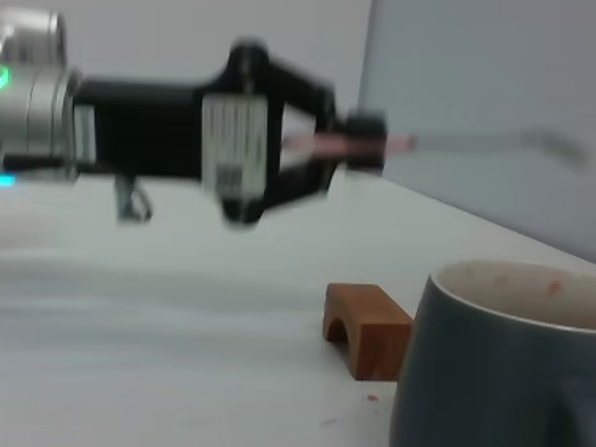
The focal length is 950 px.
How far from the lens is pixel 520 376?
30.2 cm

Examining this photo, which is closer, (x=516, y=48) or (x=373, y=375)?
(x=373, y=375)

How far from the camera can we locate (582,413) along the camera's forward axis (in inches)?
11.45

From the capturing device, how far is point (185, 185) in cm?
84.4

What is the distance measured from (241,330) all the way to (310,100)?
137 millimetres

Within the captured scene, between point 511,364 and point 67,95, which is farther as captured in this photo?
point 67,95

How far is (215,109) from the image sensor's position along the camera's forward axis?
0.427 meters

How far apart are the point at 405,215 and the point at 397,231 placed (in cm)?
6.3

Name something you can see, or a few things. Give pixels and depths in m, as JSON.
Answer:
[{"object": "grey cup", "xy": [531, 417], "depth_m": 0.302}]

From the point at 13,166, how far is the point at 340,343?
0.630 feet

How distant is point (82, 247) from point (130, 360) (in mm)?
192

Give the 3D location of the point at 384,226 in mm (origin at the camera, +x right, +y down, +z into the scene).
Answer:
(70, 2, 779)

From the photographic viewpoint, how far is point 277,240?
0.699 metres

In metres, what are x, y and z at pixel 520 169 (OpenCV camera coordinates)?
(0.184, -0.045, 0.801)

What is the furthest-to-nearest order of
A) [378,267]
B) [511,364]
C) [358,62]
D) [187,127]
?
[358,62], [378,267], [187,127], [511,364]

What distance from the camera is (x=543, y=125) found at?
77.8 centimetres

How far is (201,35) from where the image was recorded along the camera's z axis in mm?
887

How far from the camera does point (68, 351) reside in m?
0.458
